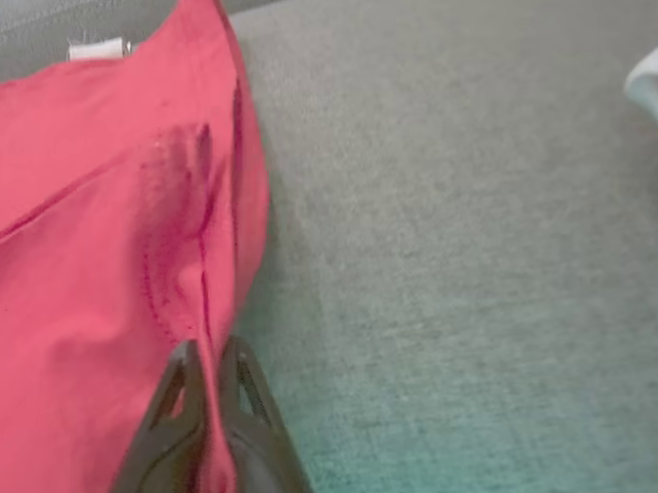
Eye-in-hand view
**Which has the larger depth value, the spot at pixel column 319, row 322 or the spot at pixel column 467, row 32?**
the spot at pixel column 467, row 32

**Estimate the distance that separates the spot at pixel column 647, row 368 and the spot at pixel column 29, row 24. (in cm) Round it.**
46cm

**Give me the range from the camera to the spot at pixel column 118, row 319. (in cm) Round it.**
10cm

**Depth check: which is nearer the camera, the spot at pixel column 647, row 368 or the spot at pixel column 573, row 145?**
the spot at pixel column 647, row 368

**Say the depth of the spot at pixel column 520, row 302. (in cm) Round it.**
13cm

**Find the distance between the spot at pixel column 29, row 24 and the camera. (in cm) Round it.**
38cm

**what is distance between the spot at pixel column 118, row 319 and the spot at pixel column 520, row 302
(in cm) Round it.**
9cm

